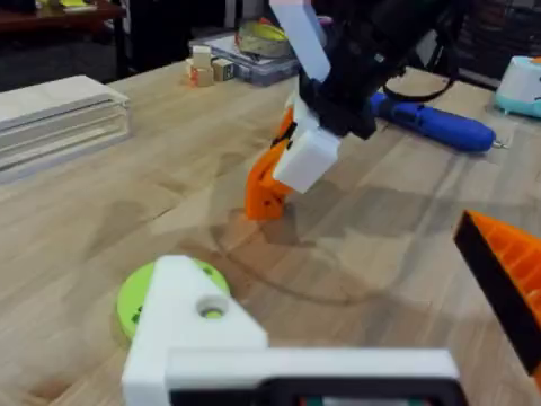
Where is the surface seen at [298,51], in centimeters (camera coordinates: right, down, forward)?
(2.1, -11.7, 31.7)

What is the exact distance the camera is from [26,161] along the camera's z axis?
18.36 inches

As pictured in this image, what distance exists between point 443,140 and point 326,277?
0.37 metres

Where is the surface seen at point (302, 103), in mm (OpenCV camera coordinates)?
(27, -84, 348)

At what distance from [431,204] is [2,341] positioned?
455 millimetres

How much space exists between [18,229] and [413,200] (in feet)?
1.43

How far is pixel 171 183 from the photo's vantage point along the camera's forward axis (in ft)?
1.58

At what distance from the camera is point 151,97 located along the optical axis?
66.6 cm

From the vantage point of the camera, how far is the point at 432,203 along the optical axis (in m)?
0.51

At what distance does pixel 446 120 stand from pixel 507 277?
1.793 feet

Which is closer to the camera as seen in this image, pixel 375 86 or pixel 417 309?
pixel 375 86

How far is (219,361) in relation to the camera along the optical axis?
8.9cm

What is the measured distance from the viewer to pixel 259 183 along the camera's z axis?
41.7 centimetres

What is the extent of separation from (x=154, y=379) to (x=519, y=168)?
2.138 ft

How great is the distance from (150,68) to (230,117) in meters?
2.28

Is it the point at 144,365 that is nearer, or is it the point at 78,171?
the point at 144,365

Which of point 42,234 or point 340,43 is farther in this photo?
point 42,234

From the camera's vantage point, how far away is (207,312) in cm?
11.3

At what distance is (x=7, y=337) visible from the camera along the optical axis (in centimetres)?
30.4

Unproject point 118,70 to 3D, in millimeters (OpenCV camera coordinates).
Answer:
(-1010, -882, 2735)

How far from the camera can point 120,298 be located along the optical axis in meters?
0.32

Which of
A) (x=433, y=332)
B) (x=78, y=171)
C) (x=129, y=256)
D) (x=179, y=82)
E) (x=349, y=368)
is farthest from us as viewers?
(x=179, y=82)

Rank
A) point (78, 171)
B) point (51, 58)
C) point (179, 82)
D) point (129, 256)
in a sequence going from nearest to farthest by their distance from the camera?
point (129, 256) < point (78, 171) < point (179, 82) < point (51, 58)
